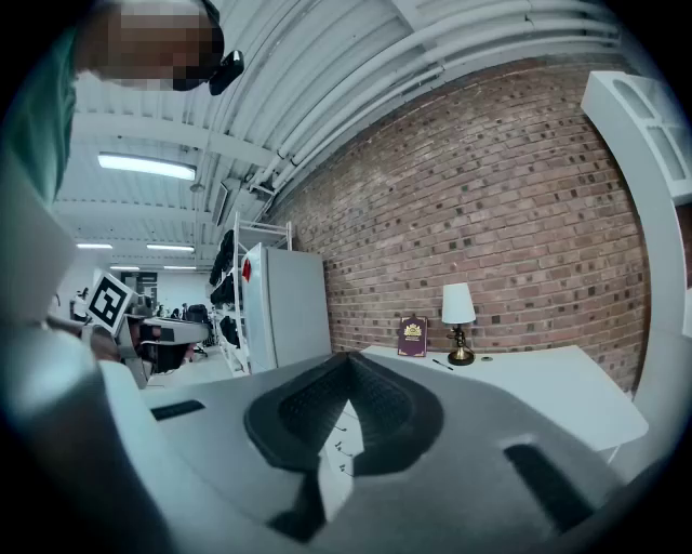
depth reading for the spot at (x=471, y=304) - 63cm
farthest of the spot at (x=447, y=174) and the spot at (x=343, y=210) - the spot at (x=343, y=210)
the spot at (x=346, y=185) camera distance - 132cm
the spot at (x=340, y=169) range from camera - 138cm
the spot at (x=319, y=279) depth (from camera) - 134cm
